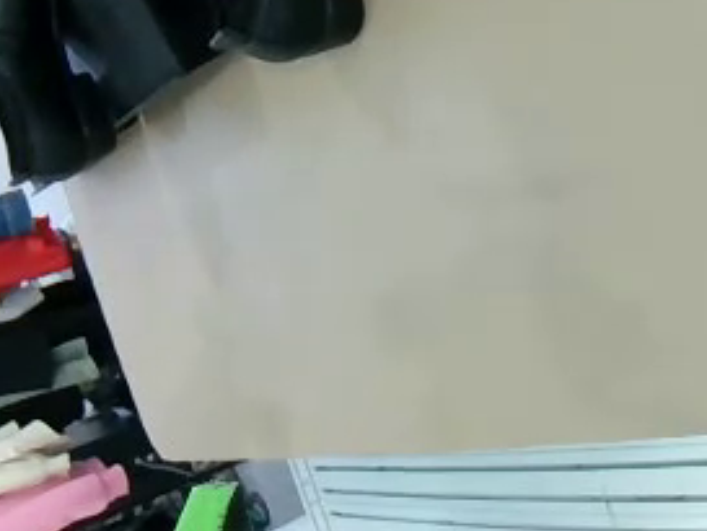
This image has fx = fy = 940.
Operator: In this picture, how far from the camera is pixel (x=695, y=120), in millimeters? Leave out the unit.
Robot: 438
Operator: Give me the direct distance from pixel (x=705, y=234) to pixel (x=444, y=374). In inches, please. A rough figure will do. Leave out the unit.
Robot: 10
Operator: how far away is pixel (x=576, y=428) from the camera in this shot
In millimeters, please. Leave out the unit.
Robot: 567
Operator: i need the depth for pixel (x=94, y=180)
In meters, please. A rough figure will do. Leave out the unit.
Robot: 1.08
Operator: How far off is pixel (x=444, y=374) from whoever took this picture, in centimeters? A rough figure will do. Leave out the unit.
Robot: 65
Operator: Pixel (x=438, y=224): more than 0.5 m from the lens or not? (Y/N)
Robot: Y
